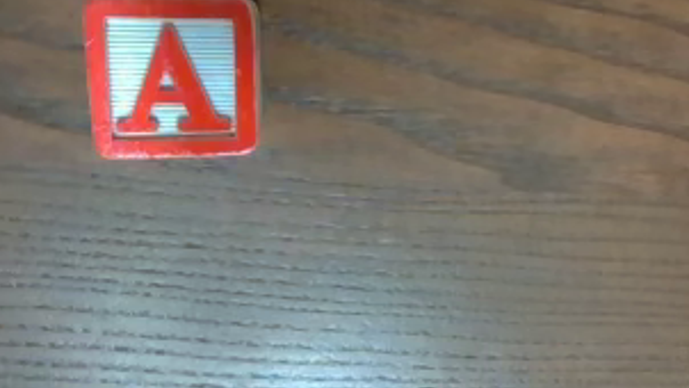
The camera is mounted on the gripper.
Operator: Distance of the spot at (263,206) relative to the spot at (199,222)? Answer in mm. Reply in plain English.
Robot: Close to 15 mm.
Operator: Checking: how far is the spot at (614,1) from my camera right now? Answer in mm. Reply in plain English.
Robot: It's roughly 177 mm from the lens.
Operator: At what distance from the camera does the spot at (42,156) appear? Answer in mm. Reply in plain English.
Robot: Roughly 177 mm.
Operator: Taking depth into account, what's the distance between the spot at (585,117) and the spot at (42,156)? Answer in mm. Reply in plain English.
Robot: About 129 mm.
